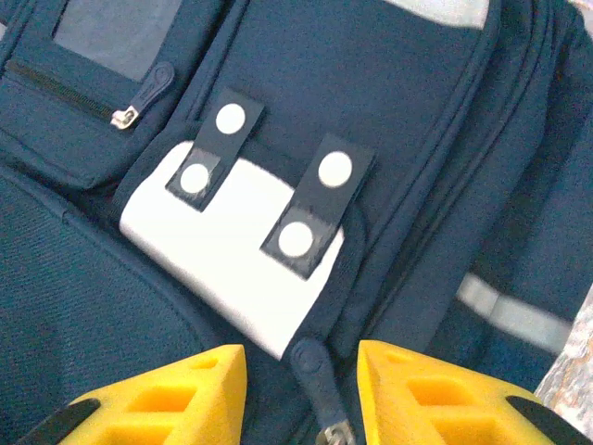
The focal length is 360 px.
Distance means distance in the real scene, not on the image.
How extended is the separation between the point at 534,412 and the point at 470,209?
104 millimetres

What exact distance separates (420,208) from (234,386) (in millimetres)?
102

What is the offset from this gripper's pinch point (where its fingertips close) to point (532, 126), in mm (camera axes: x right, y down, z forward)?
(98, -76, 58)

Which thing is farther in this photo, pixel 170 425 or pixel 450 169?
pixel 450 169

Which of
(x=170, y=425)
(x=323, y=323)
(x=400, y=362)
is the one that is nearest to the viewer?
(x=170, y=425)

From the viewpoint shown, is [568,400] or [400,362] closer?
[400,362]

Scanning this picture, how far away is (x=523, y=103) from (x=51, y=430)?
18.5 cm

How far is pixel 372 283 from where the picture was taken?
14.8 centimetres

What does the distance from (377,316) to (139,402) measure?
0.107m

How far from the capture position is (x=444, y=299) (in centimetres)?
14.9

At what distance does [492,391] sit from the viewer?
2.55 inches

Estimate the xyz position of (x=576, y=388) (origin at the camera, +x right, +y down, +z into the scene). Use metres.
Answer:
(0.125, 0.075, 0.161)

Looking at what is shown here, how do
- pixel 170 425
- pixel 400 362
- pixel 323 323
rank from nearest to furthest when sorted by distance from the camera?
pixel 170 425, pixel 400 362, pixel 323 323

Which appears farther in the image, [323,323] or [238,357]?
[323,323]

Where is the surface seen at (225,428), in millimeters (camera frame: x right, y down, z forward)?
(-15, 42, 72)

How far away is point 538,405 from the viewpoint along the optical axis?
0.200ft

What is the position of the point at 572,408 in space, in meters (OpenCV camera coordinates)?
(0.122, 0.083, 0.160)

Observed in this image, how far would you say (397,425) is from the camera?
0.060m

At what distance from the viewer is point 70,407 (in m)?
0.063

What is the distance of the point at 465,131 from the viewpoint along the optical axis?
0.501 ft

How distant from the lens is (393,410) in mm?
63

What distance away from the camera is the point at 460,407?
0.061m

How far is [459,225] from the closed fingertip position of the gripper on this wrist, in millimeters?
94

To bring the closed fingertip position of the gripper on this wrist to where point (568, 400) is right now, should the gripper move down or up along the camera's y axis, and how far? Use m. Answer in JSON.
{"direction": "down", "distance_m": 0.045}

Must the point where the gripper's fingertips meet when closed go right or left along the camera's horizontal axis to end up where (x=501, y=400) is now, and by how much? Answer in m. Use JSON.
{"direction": "right", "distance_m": 0.034}

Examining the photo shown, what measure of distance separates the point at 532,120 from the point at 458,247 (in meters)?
0.063

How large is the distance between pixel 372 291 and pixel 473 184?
2.44 inches
